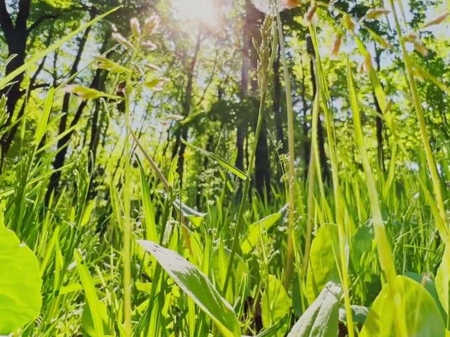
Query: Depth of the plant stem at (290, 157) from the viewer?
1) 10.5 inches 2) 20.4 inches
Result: 2
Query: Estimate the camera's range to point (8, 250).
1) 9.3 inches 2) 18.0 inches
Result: 2
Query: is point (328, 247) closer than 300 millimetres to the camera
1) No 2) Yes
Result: 1
